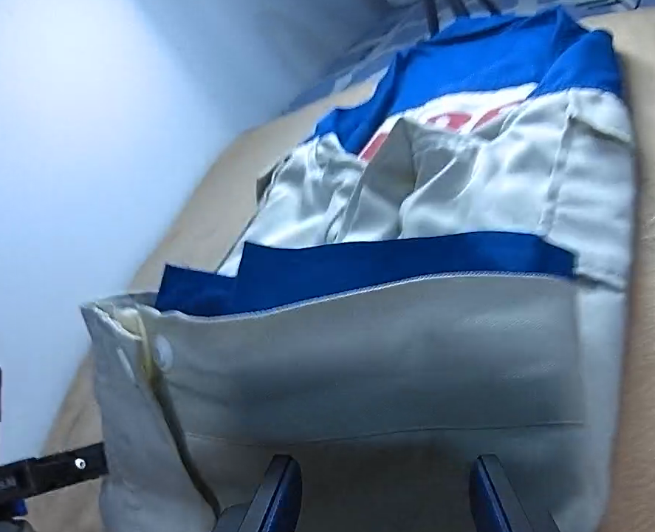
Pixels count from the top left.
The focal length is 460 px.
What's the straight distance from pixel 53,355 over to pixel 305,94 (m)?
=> 0.606
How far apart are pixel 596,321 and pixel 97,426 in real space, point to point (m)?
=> 0.410
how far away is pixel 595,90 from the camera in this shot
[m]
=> 0.248
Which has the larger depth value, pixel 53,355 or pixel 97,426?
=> pixel 53,355
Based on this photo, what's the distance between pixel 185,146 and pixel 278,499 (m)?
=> 0.654
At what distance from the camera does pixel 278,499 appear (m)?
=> 0.092
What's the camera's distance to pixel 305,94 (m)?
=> 0.815
